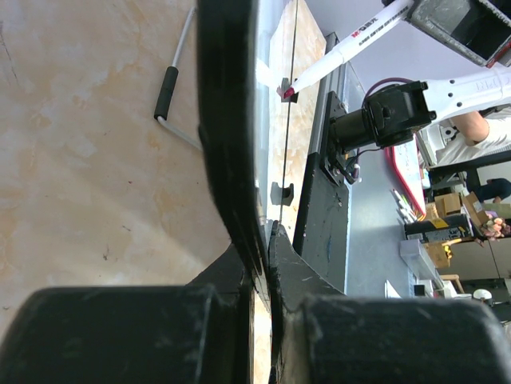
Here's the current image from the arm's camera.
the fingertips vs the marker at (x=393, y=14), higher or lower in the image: Lower.
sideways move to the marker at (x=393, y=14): Right: 65 mm.
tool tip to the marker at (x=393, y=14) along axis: 86 mm.
